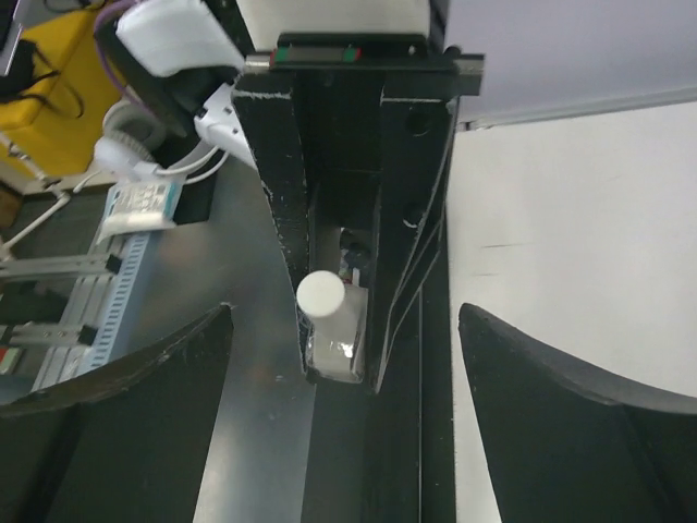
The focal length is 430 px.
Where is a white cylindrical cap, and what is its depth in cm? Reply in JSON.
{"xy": [322, 302], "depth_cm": 13.2}
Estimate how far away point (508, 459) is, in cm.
11.3
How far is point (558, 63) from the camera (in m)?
0.635
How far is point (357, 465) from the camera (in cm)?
47.0
